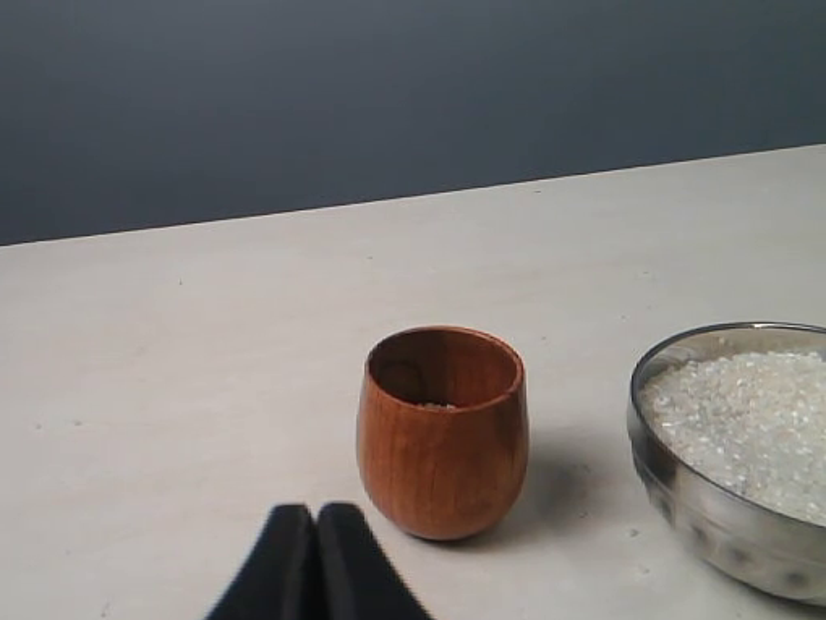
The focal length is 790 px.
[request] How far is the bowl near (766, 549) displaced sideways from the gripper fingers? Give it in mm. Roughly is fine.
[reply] 161 millimetres to the right
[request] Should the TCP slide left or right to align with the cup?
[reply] Right
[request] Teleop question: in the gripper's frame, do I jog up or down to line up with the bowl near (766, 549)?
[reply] Down
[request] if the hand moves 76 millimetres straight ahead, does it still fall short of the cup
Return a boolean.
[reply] True
